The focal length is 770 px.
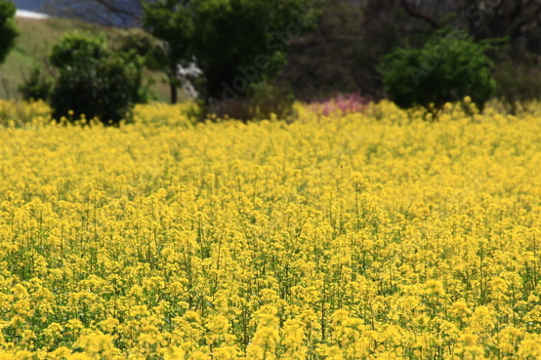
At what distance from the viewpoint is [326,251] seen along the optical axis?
6762 millimetres

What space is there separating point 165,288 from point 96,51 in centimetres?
1740

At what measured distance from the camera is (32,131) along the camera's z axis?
16.6 meters

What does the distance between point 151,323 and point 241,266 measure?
5.72ft

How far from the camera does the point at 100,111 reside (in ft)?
65.0

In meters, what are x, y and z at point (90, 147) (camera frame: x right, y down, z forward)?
(-3.19, -0.57, 13.52)

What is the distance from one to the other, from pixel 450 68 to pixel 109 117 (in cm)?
887

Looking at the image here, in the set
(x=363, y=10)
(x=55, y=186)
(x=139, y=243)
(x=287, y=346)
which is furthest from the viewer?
(x=363, y=10)

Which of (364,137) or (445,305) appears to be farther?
(364,137)

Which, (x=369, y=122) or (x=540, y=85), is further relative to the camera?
(x=540, y=85)

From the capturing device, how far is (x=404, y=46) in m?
36.7

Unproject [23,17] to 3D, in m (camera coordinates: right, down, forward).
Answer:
(-20.95, -13.89, 64.86)

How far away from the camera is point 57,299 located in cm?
572

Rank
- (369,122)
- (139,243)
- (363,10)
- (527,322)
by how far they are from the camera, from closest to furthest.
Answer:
(527,322) → (139,243) → (369,122) → (363,10)

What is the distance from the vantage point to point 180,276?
20.6 feet

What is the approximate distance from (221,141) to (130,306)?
8978 millimetres

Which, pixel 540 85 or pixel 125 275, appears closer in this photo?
pixel 125 275

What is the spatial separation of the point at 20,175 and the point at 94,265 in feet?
12.7

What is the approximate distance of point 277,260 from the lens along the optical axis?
688cm

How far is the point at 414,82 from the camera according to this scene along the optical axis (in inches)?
832

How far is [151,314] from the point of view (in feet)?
15.9

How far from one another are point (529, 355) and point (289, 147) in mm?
9499

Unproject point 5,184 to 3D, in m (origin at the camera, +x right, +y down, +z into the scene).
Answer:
(-3.41, 0.06, 9.71)
